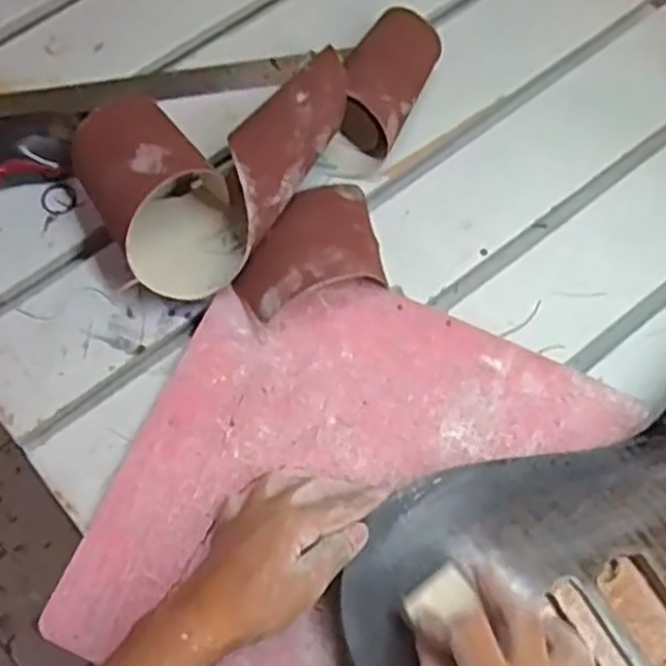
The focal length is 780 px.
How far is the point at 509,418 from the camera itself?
57.7 centimetres

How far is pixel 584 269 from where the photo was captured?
647mm

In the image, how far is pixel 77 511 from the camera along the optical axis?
20.98 inches

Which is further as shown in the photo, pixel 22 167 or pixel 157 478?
pixel 22 167

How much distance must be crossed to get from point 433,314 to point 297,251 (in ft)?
0.379

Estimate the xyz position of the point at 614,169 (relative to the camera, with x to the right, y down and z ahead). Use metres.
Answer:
(0.237, -0.136, 0.680)

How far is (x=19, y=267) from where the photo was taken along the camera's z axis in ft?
1.966

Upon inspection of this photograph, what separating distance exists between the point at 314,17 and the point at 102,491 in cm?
44.6

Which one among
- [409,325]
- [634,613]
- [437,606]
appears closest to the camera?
[437,606]

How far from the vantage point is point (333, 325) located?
0.588 metres

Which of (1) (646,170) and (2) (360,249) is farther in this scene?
(1) (646,170)

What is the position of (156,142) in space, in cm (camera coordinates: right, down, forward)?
(-12.7, -13.6, 56.6)

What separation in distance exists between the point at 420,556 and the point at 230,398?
0.177 m

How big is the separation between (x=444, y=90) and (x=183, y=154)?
0.243 metres

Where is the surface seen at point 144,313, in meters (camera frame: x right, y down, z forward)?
(-0.144, -0.015, 0.592)

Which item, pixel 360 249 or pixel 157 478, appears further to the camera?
pixel 360 249

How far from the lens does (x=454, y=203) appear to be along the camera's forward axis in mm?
648

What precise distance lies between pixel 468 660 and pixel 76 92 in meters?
0.537

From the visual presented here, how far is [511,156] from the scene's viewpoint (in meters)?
0.671

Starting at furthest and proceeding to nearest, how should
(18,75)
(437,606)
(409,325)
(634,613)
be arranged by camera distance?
(18,75) > (409,325) > (634,613) > (437,606)

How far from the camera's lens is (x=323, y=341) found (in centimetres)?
58.3

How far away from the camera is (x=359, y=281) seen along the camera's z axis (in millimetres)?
604

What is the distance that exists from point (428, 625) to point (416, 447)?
143 mm
